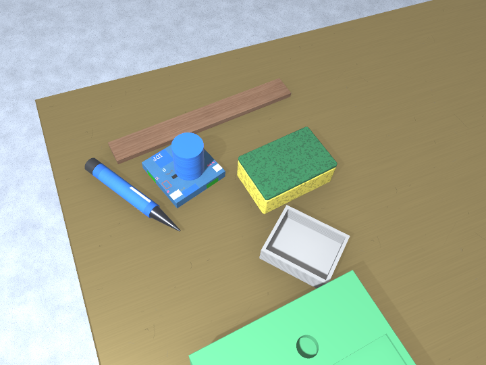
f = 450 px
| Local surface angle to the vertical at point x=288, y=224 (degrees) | 90 |
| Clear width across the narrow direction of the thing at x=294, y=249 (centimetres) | 5.8 |
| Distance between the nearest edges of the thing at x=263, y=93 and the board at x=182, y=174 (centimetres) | 0.5 |
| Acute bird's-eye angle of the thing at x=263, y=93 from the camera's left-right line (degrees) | 29 |
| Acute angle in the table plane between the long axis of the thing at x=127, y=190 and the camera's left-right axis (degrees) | 37 |
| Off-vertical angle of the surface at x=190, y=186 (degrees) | 90 |
